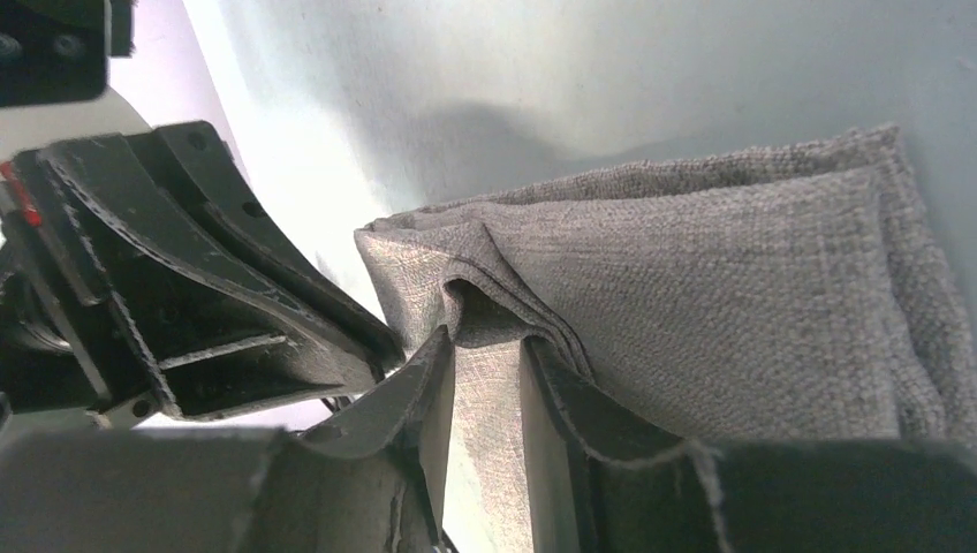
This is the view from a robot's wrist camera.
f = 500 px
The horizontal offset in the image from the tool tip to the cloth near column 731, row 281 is 40 millimetres right.
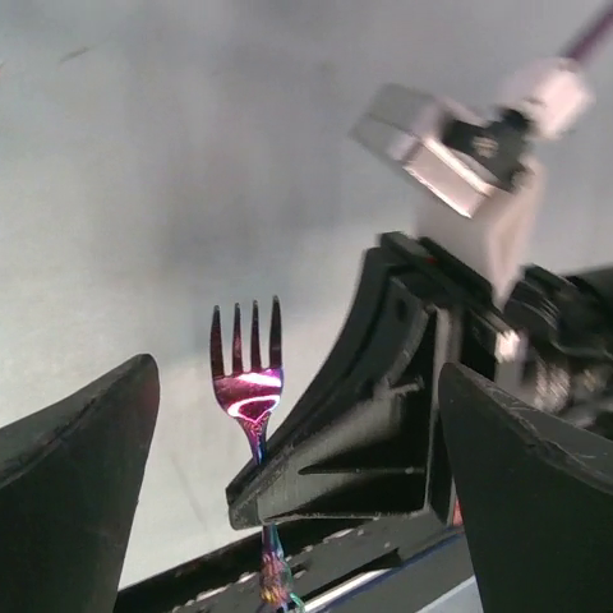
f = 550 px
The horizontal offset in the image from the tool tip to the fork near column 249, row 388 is 18 millimetres left.
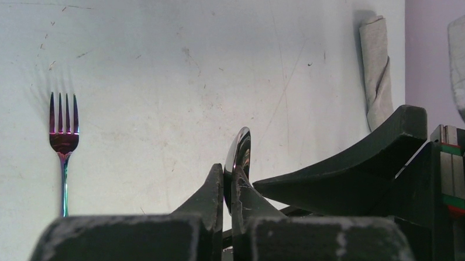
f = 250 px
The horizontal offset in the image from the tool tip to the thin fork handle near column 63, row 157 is 181 millimetres left.
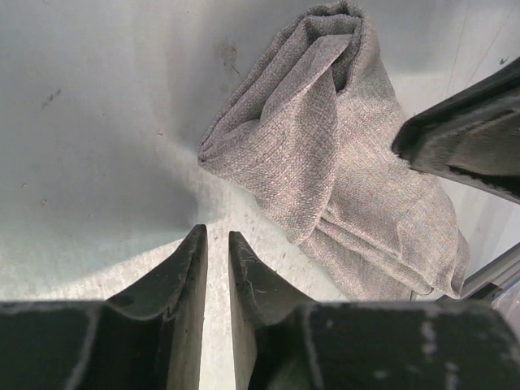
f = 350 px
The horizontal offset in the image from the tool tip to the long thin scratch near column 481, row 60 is 179 millimetres right.
